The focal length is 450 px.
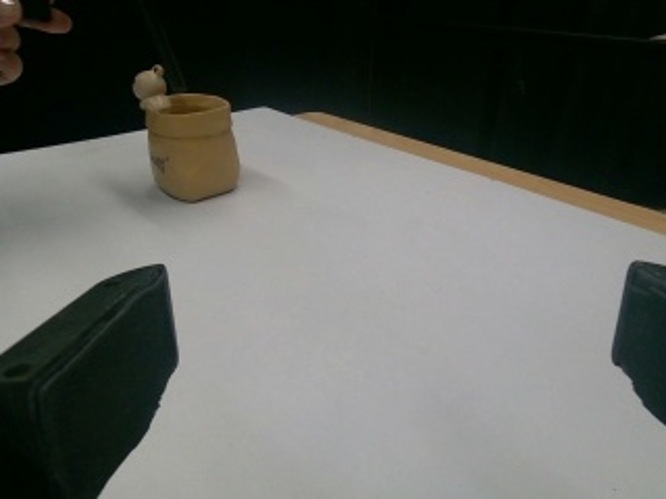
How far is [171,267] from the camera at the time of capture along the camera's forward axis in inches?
12.51

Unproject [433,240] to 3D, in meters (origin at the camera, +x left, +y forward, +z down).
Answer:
(-0.079, 0.349, -0.007)

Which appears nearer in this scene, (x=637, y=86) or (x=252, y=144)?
(x=252, y=144)

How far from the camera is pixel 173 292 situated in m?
0.292

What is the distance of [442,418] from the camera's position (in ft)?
0.674

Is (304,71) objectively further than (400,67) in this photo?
No

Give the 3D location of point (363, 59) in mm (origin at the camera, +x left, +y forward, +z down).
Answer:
(-103, 1514, -641)

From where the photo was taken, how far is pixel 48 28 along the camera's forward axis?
1.133ft

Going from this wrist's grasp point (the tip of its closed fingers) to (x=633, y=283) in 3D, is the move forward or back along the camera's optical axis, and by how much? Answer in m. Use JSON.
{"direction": "back", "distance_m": 0.035}

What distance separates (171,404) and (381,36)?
60.72 inches

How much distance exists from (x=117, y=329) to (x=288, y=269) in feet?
0.800

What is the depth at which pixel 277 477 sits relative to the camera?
18.3 cm

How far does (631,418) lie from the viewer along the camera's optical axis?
203 mm

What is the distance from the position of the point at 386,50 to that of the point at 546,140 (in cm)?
79.7

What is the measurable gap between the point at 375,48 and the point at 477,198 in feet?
4.230

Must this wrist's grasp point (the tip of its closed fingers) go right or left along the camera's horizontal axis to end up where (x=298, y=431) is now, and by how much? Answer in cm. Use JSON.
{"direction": "left", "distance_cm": 2.9}

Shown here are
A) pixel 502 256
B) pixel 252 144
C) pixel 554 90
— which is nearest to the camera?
pixel 502 256

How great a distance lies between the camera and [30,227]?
36.7 cm

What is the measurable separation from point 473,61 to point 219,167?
1346 millimetres

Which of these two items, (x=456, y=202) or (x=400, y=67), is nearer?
(x=456, y=202)

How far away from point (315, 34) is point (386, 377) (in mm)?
1337

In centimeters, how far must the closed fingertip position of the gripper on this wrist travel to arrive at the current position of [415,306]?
17.2

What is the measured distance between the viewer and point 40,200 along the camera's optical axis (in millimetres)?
409

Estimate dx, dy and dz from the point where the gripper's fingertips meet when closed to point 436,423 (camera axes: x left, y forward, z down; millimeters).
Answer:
(-33, 91, 72)

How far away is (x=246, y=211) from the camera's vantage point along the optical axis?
1.296 feet

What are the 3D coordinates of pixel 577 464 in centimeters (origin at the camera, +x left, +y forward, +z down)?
(-10.2, 18.3, 9.0)

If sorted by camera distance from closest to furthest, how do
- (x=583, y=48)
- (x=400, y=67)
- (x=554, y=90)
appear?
(x=583, y=48) → (x=400, y=67) → (x=554, y=90)
